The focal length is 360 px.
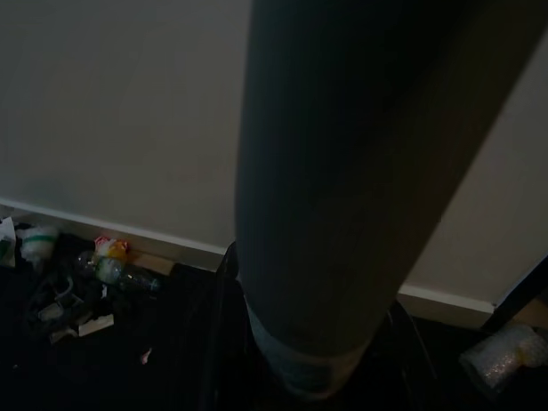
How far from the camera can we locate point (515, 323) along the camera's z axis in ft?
2.17

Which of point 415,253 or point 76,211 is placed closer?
point 415,253

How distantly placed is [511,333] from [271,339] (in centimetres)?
74.9

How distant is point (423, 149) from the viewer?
50mm

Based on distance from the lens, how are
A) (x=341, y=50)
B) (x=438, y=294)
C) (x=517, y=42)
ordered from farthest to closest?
1. (x=438, y=294)
2. (x=517, y=42)
3. (x=341, y=50)

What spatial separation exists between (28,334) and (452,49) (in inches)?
38.89

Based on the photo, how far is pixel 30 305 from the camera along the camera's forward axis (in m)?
0.81

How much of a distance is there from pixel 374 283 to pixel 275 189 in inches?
0.92

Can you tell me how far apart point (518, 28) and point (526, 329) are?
2.408 ft

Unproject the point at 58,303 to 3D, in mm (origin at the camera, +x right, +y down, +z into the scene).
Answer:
(-486, 222, 801)

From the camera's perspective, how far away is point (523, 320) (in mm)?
665

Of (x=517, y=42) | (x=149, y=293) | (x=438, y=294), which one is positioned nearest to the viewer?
(x=517, y=42)

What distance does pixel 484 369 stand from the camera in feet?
2.07

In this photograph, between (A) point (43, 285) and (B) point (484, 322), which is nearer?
(B) point (484, 322)

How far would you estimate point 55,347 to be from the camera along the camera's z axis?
0.77 metres

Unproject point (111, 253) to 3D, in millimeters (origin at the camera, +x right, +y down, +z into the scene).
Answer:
(-385, 115, 847)

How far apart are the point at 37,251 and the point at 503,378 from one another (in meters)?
1.04

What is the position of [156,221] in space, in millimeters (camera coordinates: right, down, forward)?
(-262, 37, 797)

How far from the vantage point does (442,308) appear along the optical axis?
685 millimetres

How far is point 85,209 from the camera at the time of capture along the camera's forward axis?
0.85 metres

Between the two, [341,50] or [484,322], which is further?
[484,322]

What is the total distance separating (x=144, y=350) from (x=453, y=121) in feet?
2.65

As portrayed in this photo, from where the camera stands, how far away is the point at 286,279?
0.06 m
